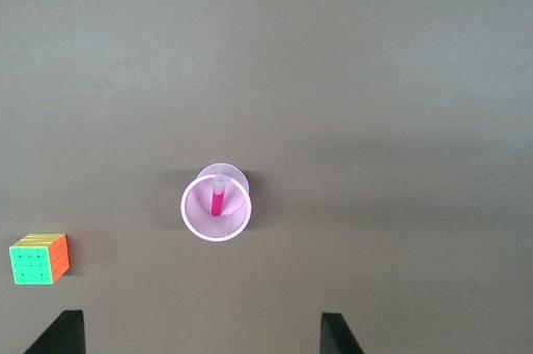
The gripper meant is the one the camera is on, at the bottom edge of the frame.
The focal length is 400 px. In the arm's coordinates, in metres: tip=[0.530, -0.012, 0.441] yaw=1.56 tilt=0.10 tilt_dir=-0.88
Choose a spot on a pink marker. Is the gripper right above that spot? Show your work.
Pink marker: at (218, 203)
Spot straight below the gripper: (241, 191)
Offset right in the picture ≈ -0.035 m
Offset up in the picture ≈ -0.024 m
Picture right, in the arm's axes = (cos(yaw), sin(yaw)) = (cos(1.56), sin(1.56)) = (0.011, 1.000)
Picture up, in the arm's axes = (-sin(yaw), cos(yaw)) = (-1.000, 0.011)
Move = offset right × picture right + offset up × picture up = -0.035 × (0.011, 1.000) + (-0.024) × (-1.000, 0.011) = (0.024, -0.035) m
Target = tip + move = (0.530, -0.012) + (0.024, -0.035) = (0.554, -0.047) m
Length of the move = √(0.024² + (-0.035)²) = 0.042 m
Lined up (within 0.02 m)? 0.042 ≥ 0.02, so no
